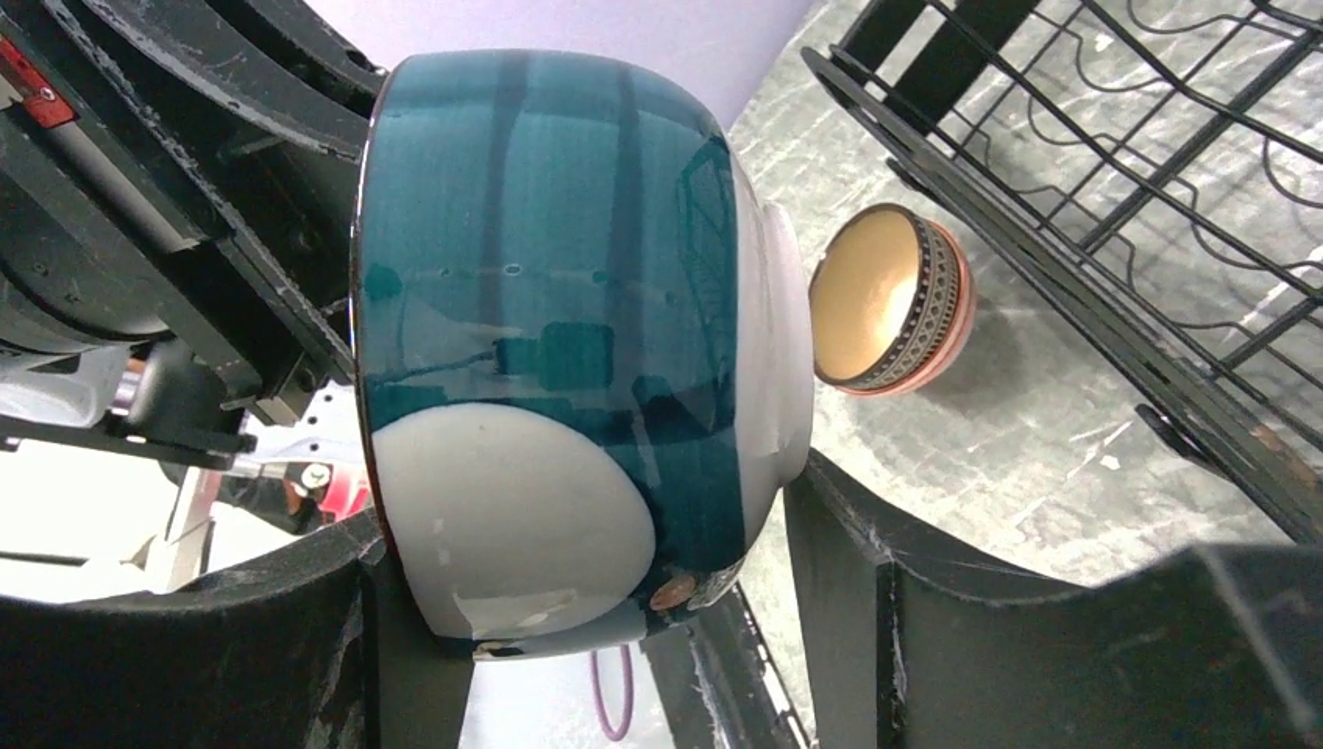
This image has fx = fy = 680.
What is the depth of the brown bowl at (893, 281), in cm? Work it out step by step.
Actual size ≈ 11.0 cm
Opposite edges: (892, 205), (892, 394)
Size in pixels = 394 - 205 = 189 px
Distance from the camera = focal length · actual size / size in pixels = 680 · 11.0 / 189 = 39.6 cm
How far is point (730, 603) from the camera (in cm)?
52.5
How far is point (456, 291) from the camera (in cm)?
8.3
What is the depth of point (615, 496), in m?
0.088
